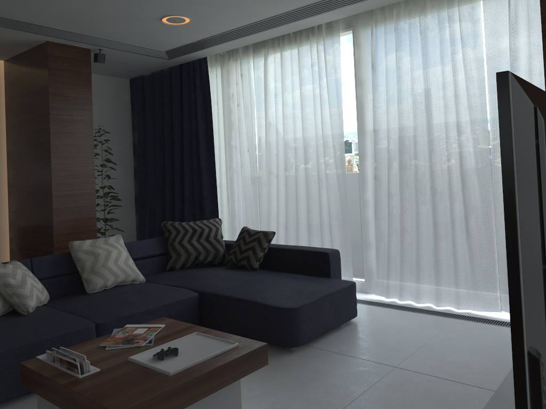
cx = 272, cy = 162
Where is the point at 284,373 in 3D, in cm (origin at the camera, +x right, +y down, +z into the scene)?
(7, 121, 271)

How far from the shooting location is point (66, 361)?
6.69 feet

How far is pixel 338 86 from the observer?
14.6 ft

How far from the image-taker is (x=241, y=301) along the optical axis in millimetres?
3251

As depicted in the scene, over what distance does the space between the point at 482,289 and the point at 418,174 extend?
1006 mm

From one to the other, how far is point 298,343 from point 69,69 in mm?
3525

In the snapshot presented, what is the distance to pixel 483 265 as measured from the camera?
362 centimetres

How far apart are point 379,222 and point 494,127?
1228mm

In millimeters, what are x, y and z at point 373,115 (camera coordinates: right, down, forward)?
(879, -414, 4121)

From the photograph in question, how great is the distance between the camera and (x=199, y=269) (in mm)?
4176

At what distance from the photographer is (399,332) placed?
3.31 metres

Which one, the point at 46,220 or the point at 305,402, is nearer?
the point at 305,402

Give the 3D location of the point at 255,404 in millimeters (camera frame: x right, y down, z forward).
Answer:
(-87, 1211, 2354)

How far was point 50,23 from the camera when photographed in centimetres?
412

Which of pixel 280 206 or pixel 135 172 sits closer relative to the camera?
pixel 280 206

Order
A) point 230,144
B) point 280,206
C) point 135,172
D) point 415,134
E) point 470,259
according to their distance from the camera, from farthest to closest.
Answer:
1. point 135,172
2. point 230,144
3. point 280,206
4. point 415,134
5. point 470,259

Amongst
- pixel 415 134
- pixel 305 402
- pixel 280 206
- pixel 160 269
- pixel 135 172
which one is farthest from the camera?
pixel 135 172

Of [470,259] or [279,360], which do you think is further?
[470,259]

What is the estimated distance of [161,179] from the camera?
20.0ft

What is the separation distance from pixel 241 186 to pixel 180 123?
1.21 meters

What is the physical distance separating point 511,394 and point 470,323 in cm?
231

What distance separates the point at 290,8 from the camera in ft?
13.2

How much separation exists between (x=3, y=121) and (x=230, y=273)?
3368 millimetres
